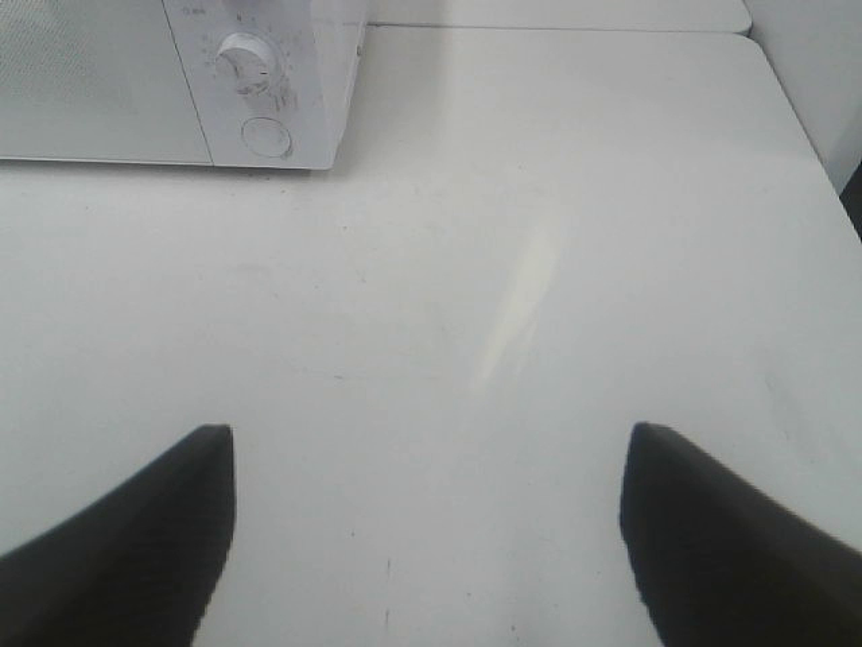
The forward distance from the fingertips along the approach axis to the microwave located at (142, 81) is 38.9 centimetres.
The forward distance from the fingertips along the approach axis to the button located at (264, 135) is 40.5 centimetres.
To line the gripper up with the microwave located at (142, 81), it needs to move 19.0 centimetres to the left.
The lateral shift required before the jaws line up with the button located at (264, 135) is 11.4 centimetres to the left.
